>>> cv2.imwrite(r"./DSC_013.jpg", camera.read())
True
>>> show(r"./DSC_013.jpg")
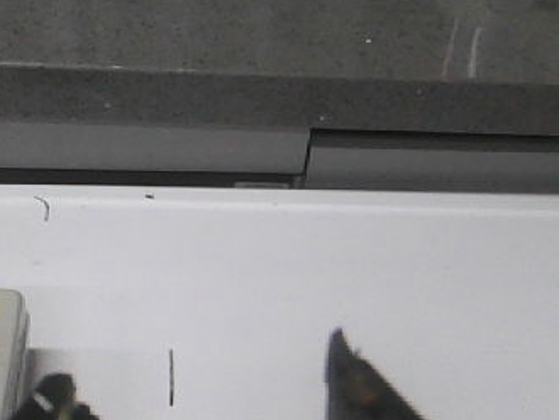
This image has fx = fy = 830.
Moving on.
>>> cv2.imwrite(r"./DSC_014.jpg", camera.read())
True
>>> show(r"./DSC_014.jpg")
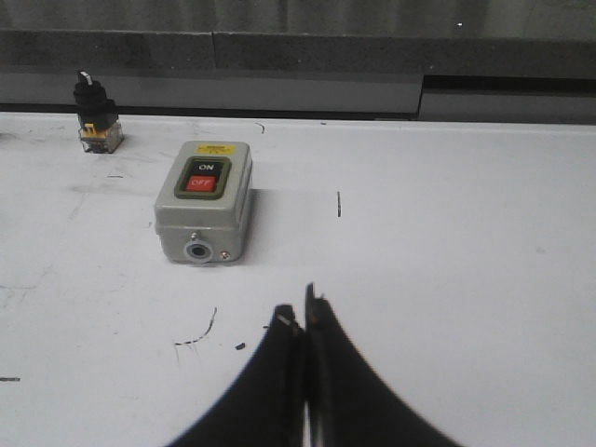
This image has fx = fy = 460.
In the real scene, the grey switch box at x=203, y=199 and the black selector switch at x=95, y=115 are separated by 8 in, point to point.
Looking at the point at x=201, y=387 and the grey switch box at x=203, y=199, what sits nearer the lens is the point at x=201, y=387.
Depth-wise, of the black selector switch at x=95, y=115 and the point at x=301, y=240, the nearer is the point at x=301, y=240.
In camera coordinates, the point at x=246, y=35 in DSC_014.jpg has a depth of 18 in.
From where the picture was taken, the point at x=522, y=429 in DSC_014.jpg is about 9 in away.
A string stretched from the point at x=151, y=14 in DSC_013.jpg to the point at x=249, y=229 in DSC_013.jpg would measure 6 in.
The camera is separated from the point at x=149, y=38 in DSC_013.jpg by 21 in.
